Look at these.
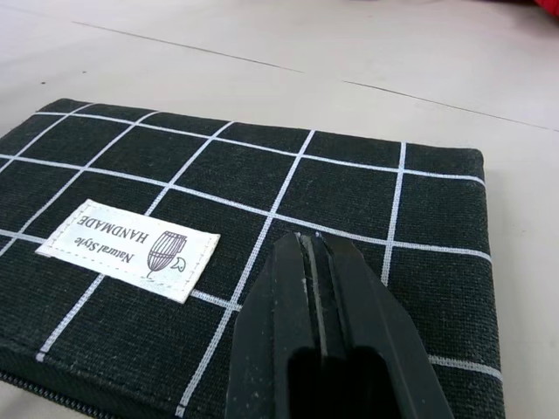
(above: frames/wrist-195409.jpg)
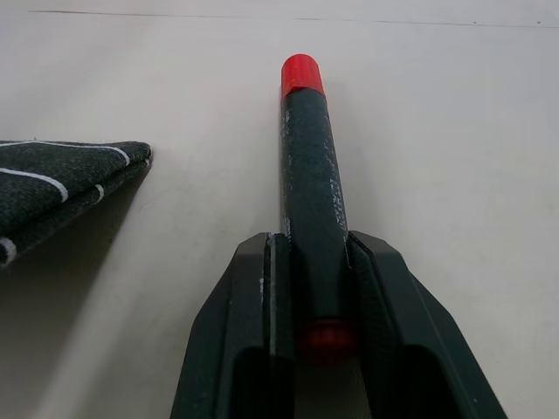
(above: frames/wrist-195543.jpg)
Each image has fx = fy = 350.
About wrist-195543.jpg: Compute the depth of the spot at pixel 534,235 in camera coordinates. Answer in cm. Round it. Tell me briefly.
Close to 11 cm.
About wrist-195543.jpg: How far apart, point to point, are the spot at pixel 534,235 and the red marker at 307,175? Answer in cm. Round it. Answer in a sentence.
I'd say 7 cm.
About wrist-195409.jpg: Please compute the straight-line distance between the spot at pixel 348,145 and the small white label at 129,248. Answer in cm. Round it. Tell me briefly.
Estimated: 10 cm.
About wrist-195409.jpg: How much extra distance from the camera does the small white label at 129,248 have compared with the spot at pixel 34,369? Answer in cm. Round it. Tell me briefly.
2 cm more distance.
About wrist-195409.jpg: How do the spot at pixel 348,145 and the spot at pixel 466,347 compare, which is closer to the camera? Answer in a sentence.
The spot at pixel 466,347 is closer to the camera.
